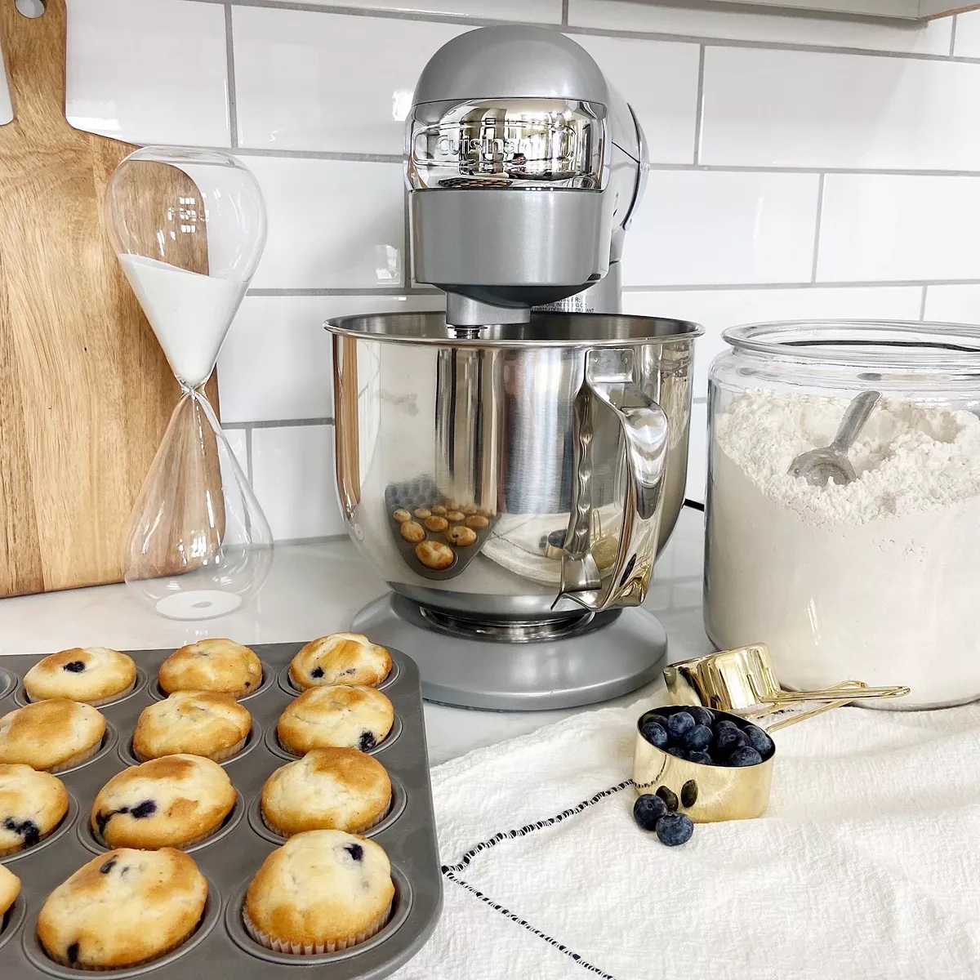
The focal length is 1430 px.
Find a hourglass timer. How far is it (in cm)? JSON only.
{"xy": [192, 319], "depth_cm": 82.8}
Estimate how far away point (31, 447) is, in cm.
91.9
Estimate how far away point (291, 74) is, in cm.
96.6
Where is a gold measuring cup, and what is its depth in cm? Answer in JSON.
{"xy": [737, 704], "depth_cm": 75.7}
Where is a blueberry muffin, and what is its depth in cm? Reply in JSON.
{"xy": [123, 908], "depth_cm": 57.4}
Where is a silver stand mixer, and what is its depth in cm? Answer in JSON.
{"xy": [518, 394], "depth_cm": 72.5}
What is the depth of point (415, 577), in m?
0.787
